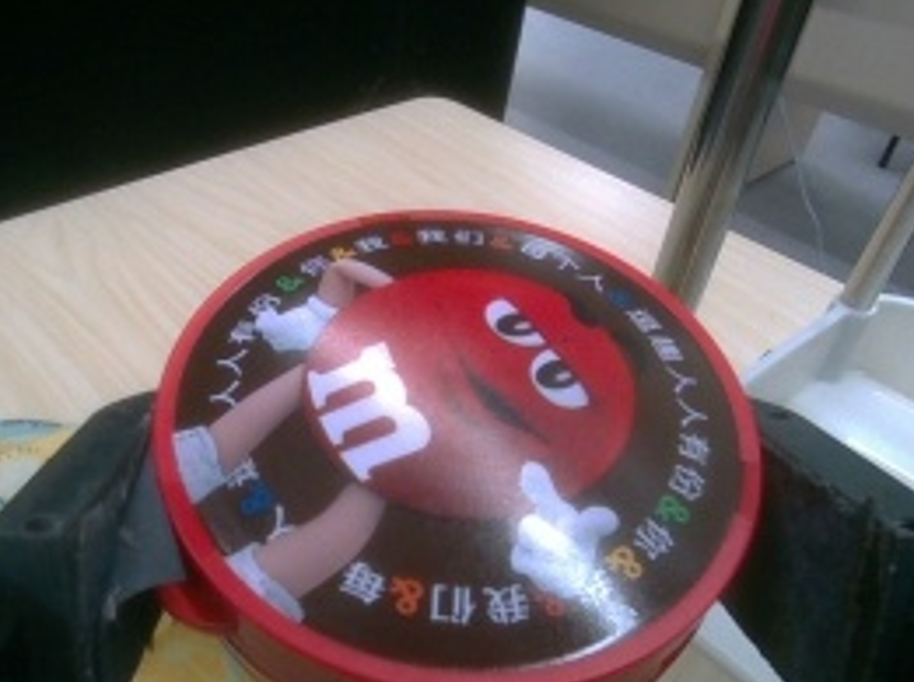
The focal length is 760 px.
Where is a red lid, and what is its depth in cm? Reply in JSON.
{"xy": [457, 449], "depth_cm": 7.7}
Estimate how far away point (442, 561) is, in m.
0.070
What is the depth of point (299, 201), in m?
0.496
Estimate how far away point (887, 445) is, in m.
0.304
